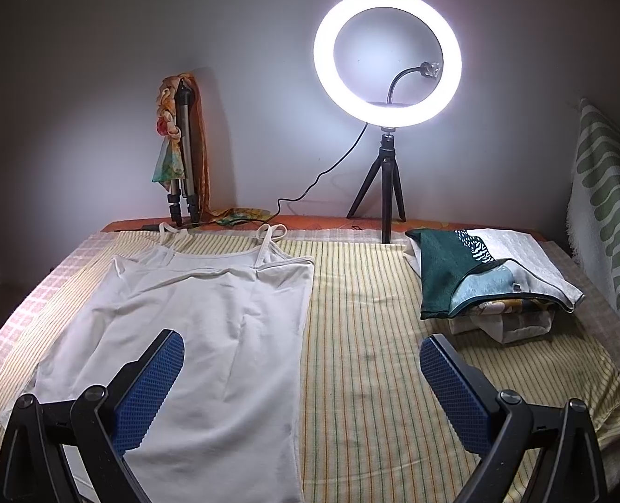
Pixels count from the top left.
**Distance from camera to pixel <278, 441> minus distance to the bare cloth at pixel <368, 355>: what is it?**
around -9 cm

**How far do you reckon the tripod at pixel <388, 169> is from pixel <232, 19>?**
around 45 cm

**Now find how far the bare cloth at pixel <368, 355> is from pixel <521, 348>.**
around 22 cm

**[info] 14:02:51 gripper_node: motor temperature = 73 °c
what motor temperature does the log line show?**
the motor temperature is 73 °c.

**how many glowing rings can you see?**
just one

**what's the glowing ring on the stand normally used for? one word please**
lighting

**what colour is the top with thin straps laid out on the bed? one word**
white

